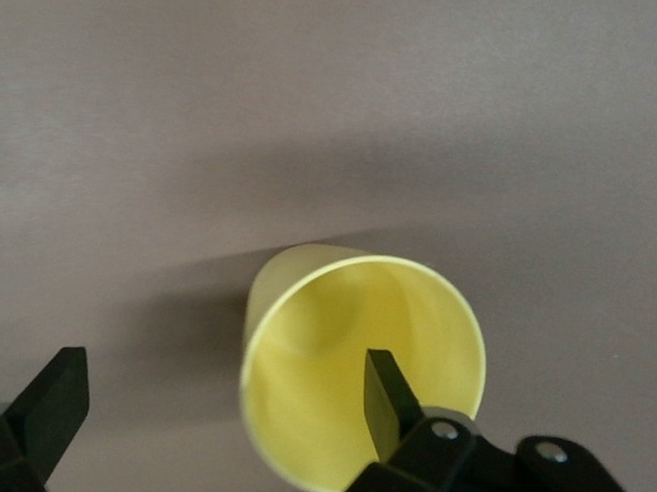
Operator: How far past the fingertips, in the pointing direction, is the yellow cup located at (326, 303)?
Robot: Roughly 2.6 in
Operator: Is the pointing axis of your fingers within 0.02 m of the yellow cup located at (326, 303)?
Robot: No
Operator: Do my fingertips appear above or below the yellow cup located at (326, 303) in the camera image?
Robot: Below
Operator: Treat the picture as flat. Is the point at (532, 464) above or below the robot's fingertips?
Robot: Below
